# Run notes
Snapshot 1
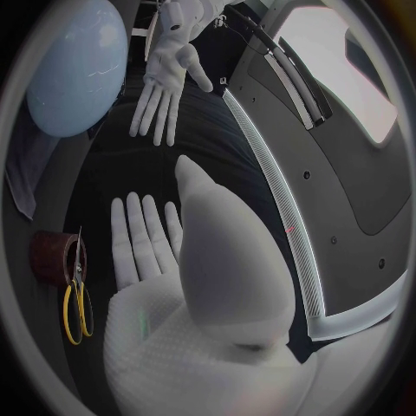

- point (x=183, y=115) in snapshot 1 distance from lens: 112.5 cm
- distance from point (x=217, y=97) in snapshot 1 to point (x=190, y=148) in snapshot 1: 164.1 cm
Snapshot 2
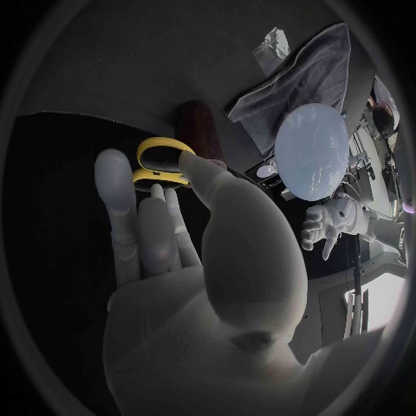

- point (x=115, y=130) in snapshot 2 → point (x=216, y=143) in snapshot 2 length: 19.3 cm
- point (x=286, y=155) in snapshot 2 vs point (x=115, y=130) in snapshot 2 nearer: point (x=115, y=130) in snapshot 2
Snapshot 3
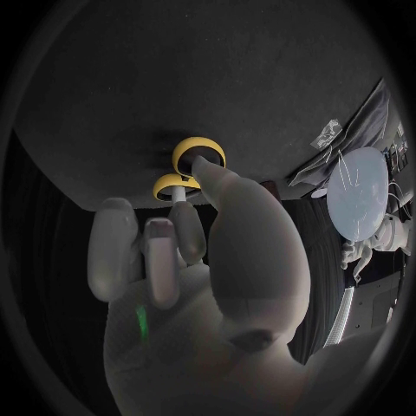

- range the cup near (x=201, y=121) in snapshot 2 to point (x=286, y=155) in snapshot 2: 18.0 cm
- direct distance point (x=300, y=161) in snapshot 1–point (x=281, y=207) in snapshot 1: 46.0 cm
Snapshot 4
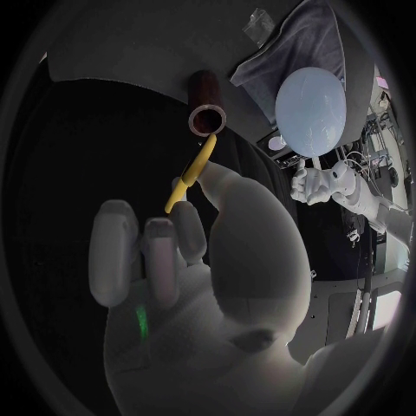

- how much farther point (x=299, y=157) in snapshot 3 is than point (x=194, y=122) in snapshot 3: 7.2 cm
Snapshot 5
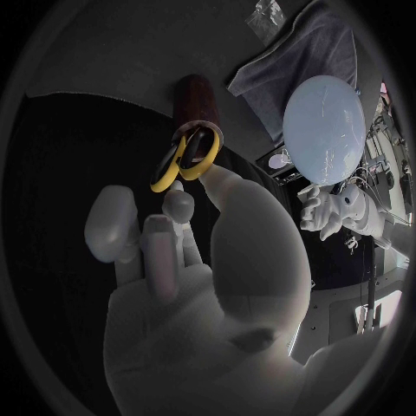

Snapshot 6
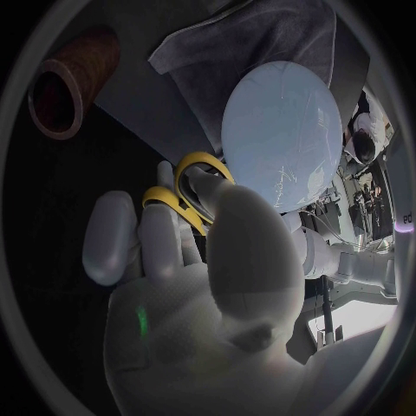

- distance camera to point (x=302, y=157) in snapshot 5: 16.5 cm
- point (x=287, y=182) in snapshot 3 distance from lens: 24.0 cm
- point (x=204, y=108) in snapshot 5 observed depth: 14.5 cm
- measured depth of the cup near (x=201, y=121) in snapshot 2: 16.9 cm
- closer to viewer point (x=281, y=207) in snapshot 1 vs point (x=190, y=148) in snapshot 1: point (x=190, y=148) in snapshot 1
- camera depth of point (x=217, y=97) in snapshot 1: 187.7 cm
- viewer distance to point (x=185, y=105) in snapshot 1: 125.7 cm
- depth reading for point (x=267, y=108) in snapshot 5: 22.5 cm
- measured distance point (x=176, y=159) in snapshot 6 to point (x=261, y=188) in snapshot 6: 25.5 cm
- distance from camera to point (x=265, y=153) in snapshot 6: 10.5 cm
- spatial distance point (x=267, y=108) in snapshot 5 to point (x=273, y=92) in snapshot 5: 4.3 cm
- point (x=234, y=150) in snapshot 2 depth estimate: 33.9 cm
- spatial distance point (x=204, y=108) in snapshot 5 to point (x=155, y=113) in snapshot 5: 14.5 cm
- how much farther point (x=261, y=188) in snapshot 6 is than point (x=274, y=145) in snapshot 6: 2.8 cm
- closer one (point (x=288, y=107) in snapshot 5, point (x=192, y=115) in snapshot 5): point (x=192, y=115) in snapshot 5
